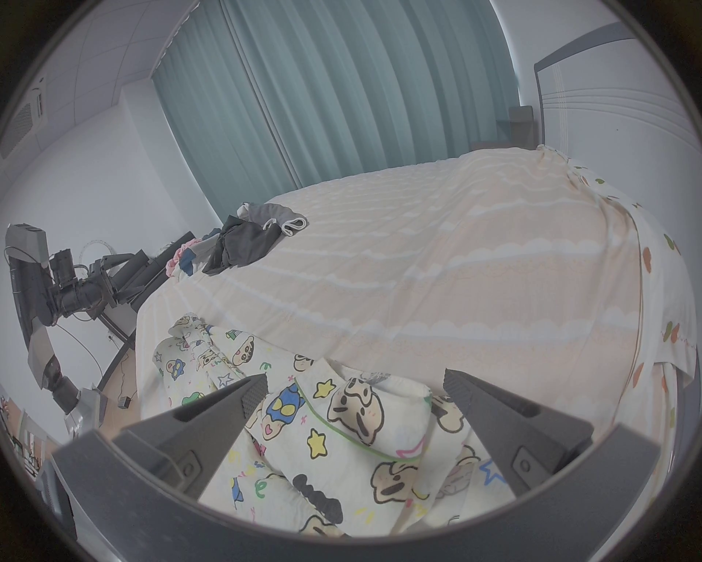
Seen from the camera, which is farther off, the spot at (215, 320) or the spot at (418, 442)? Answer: The spot at (215, 320)
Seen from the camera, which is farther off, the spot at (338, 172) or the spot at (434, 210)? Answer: The spot at (338, 172)
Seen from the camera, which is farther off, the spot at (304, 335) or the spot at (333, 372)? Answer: The spot at (304, 335)
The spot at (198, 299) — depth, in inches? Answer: About 19.7 inches
